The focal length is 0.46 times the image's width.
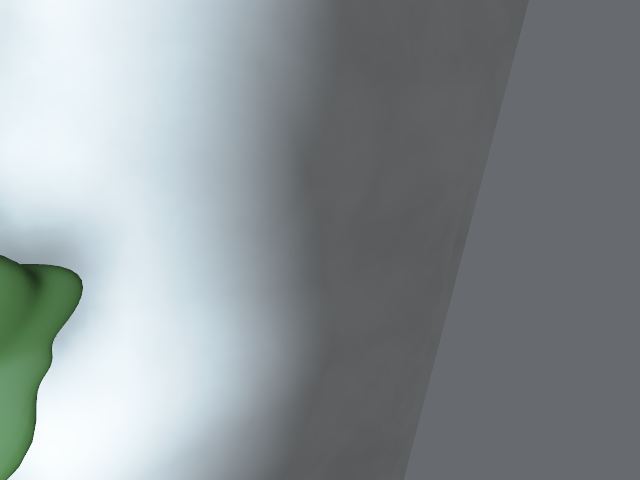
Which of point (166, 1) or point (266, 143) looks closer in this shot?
point (166, 1)

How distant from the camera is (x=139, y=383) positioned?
555 millimetres

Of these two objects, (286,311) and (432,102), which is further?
(432,102)

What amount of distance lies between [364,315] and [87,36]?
0.817 m

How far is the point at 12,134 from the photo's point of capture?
37.5cm

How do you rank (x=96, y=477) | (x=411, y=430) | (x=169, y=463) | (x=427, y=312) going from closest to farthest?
(x=96, y=477) < (x=169, y=463) < (x=427, y=312) < (x=411, y=430)

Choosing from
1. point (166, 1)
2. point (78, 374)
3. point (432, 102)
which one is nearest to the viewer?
point (166, 1)

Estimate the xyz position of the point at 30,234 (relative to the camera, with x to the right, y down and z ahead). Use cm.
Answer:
(-39.2, -0.7, 41.0)

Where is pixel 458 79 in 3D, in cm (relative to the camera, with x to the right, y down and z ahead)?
(38.4, -44.5, 84.0)

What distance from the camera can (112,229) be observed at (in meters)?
0.464

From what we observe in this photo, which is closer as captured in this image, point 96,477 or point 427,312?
point 96,477

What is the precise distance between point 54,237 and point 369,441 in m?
1.160

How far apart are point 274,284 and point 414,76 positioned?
602 mm

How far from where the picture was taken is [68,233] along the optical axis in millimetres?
434

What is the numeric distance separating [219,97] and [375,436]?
3.995 feet

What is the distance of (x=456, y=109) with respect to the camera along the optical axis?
87.2 cm

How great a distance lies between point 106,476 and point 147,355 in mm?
250

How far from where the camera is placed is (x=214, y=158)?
522mm

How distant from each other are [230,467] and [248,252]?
55.7cm

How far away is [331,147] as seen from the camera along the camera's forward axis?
0.657 meters

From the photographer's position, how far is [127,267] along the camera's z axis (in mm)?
490

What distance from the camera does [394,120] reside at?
2.436ft

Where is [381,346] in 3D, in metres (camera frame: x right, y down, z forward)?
(0.200, 0.347, 0.988)
